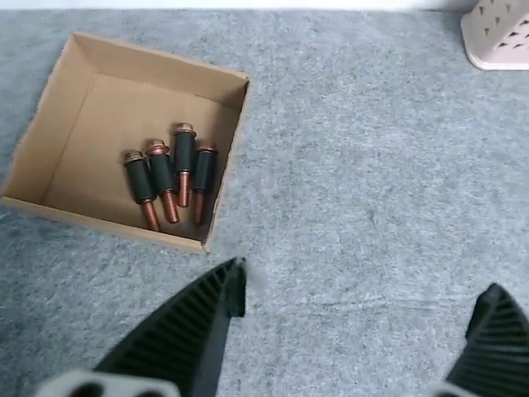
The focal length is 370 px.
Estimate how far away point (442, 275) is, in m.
0.33
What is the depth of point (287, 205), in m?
0.34
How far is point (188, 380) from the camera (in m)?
0.08
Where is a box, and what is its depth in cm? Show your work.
Pixel: (50, 124)
Endpoints: (104, 228), (148, 49)
Size in the image = √((148 − 104)² + (228 − 49)²) = 184 px
Physical size ≈ 15.3 cm
Depth = focal length × physical size / size in the image = 370 × 15.3 / 184 = 30.8 cm
